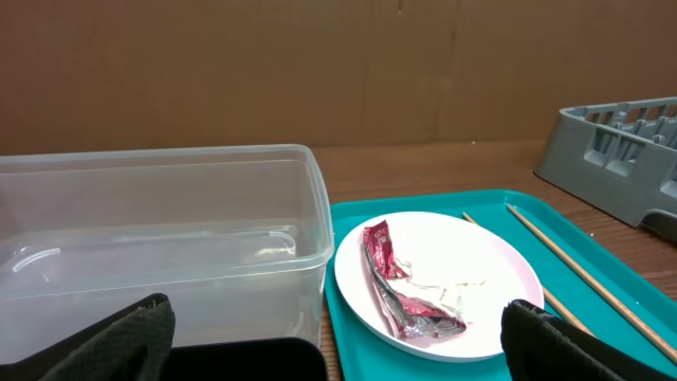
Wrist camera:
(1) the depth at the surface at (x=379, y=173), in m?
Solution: The depth is 0.539 m.
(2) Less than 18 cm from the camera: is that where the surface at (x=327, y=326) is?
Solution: no
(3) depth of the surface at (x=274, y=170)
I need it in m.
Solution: About 0.356 m from the camera.
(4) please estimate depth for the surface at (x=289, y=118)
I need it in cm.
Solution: Approximately 58.3 cm.
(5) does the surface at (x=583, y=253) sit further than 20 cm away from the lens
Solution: yes
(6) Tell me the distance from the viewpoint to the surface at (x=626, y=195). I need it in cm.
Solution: The camera is 42.7 cm from the surface at (x=626, y=195).
